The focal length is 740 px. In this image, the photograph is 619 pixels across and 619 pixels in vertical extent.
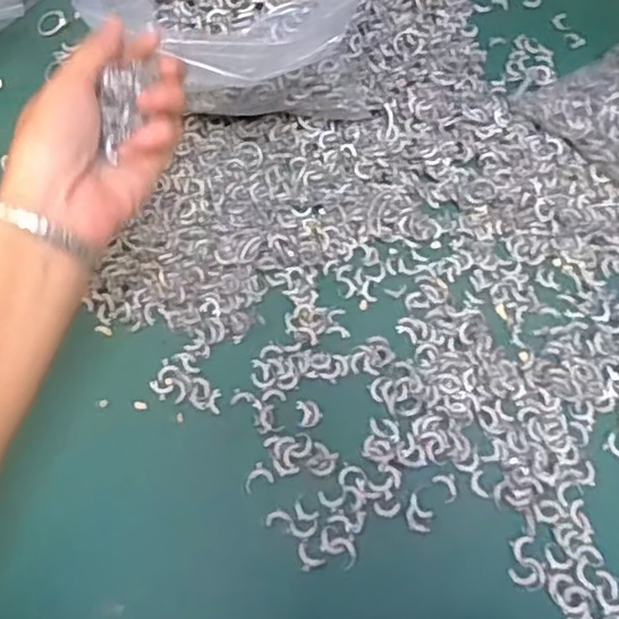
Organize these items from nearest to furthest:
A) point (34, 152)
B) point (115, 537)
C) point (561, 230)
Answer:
point (34, 152)
point (115, 537)
point (561, 230)

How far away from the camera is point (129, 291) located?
1.487 ft

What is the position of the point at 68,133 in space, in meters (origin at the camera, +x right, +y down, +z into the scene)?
(-0.105, -0.076, 0.303)

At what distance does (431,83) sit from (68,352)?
0.977ft

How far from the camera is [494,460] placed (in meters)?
0.443

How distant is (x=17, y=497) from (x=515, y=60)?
43.9cm

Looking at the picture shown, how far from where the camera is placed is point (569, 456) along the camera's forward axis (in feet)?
1.466

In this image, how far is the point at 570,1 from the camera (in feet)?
1.844

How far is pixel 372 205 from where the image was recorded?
486 mm

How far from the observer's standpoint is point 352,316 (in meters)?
0.467

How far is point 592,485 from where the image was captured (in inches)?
17.44

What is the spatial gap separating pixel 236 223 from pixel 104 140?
14.6 cm

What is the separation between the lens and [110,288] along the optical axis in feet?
1.490

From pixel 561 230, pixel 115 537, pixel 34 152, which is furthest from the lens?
pixel 561 230

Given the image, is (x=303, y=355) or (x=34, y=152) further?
(x=303, y=355)

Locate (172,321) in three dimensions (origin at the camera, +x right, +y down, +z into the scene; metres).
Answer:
(-0.085, 0.005, 0.455)

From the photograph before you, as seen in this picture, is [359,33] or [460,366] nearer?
[460,366]

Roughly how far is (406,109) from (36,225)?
11.37 inches

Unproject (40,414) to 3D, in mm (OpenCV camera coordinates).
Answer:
(-158, 58, 434)

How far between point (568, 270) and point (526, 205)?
46mm

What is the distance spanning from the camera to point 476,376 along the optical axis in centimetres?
45.6

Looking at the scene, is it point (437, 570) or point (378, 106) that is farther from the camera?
point (378, 106)

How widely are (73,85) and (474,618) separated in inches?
12.88
